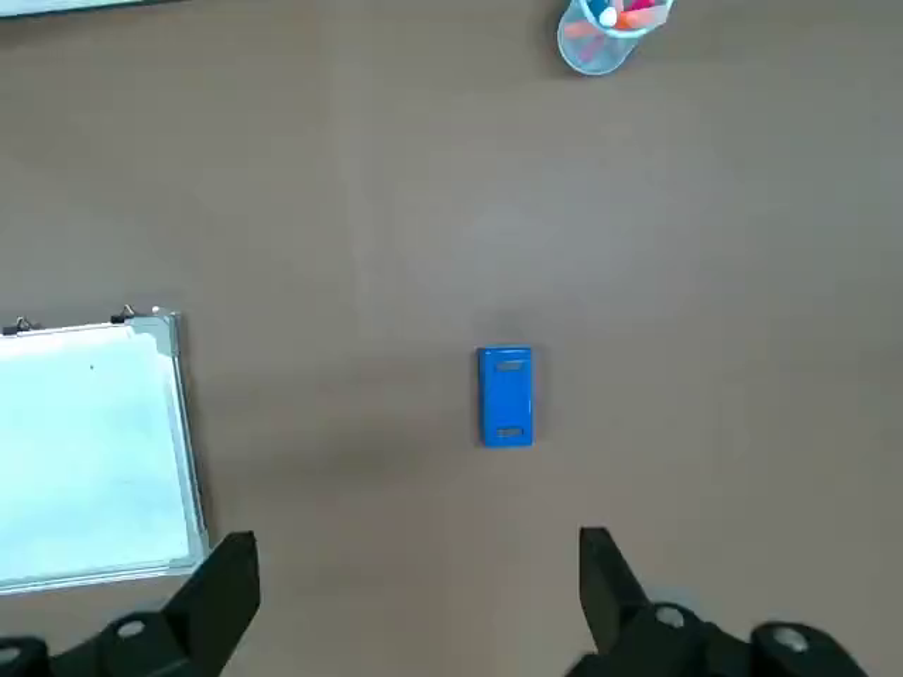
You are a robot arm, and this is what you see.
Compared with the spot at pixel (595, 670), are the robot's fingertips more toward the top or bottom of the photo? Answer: top
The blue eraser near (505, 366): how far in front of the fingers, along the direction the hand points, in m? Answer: 0.433 metres
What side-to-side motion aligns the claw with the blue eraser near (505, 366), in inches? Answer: right by 2.5 inches
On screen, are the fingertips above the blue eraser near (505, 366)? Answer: no
